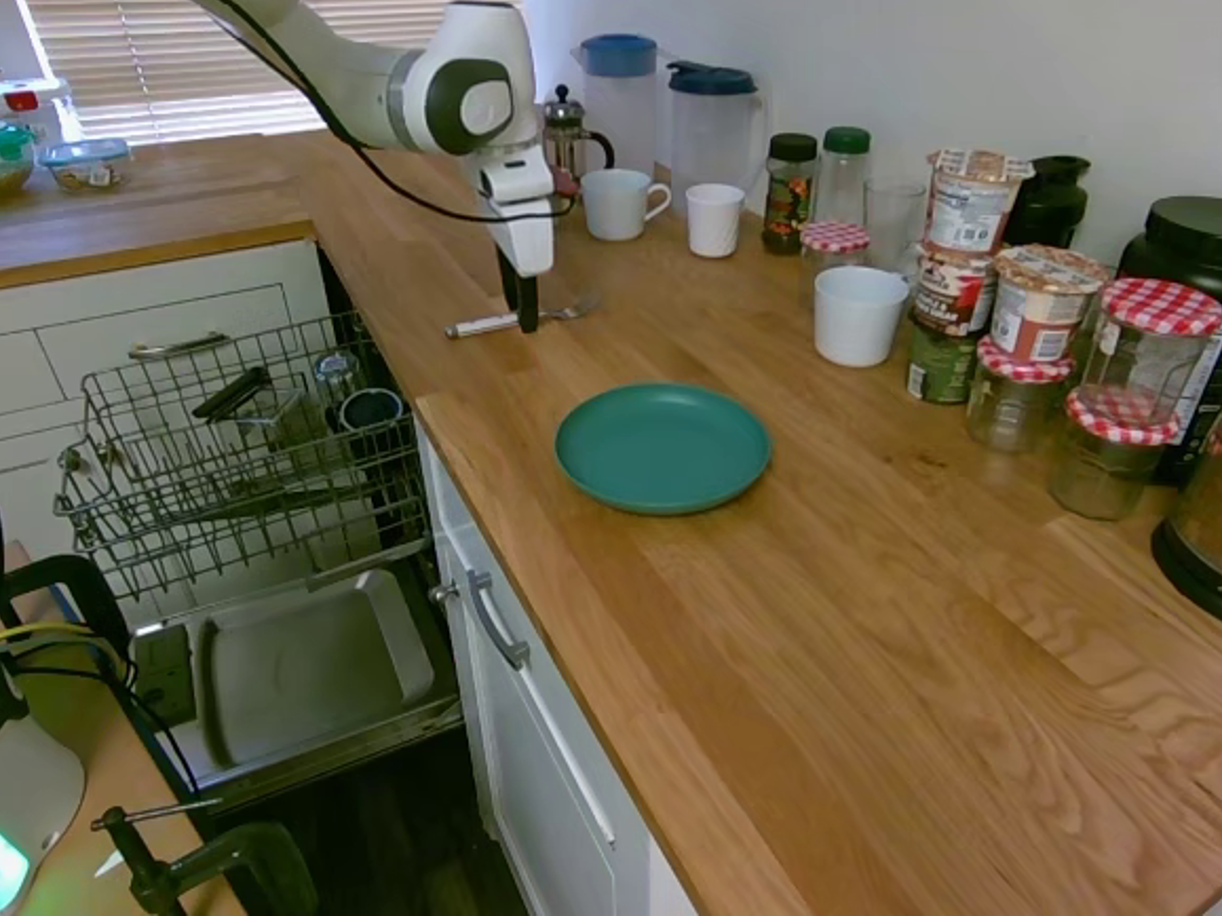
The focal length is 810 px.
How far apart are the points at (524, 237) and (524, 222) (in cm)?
1.5
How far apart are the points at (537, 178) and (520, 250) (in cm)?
7.4
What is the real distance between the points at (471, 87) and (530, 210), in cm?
13.3
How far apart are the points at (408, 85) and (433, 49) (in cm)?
4.4
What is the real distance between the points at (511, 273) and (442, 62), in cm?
30.1
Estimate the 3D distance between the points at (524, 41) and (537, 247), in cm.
20.0
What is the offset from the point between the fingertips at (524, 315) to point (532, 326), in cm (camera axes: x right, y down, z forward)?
1.5, 1.7, -3.8
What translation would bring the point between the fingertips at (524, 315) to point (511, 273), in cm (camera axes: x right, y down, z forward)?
-1.6, -5.2, 0.3
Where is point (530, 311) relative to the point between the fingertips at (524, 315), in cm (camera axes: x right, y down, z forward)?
1.5, 0.1, -5.3
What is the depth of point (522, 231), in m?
0.826
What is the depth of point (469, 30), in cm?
75.6
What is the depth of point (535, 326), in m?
0.947
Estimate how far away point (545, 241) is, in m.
0.838
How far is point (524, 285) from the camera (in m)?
0.905
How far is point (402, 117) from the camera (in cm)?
73.8
